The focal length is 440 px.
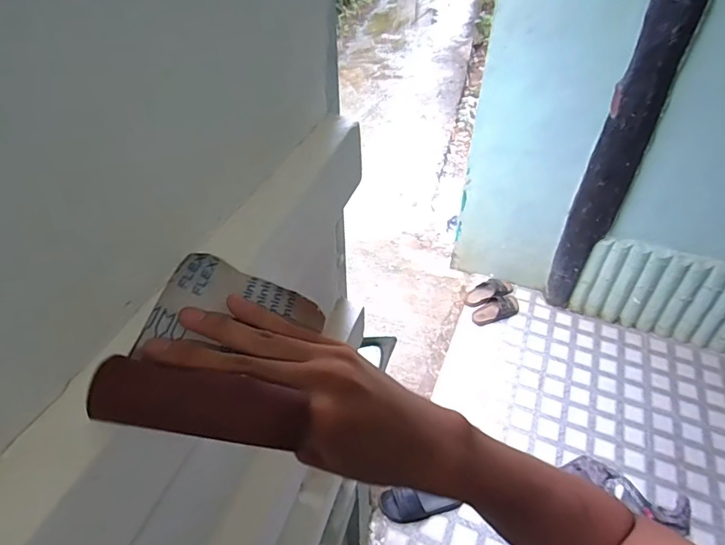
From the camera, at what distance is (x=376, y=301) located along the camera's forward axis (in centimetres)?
222.7

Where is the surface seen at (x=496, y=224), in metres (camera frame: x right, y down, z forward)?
(0.625, -0.226, 2.075)

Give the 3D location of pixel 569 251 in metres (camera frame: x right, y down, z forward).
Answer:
(0.919, -0.092, 1.972)

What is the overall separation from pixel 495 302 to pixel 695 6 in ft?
4.24

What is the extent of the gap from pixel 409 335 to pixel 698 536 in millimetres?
1205

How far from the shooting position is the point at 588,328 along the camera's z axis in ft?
6.89

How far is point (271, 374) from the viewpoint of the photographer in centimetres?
22.6

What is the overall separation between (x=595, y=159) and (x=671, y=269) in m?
0.61

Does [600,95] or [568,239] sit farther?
[568,239]

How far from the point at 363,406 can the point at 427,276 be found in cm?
213.0

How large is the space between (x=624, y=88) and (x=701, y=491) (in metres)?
1.38

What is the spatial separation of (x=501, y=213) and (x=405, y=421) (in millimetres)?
1905

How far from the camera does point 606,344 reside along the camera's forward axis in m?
2.03

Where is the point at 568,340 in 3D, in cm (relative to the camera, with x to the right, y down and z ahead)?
(94.5, 31.3, 203.9)

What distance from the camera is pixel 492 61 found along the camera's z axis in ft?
5.18

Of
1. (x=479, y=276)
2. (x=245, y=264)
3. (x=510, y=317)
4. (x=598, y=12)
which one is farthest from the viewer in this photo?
(x=479, y=276)

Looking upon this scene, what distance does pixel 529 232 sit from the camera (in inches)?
79.52

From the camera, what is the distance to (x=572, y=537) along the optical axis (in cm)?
33.4

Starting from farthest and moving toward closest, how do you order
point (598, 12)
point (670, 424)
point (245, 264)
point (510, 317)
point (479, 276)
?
point (479, 276) → point (510, 317) → point (670, 424) → point (598, 12) → point (245, 264)

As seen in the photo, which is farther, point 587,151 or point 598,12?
point 587,151

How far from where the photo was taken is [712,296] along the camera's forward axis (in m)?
1.84

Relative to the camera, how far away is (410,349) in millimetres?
2012
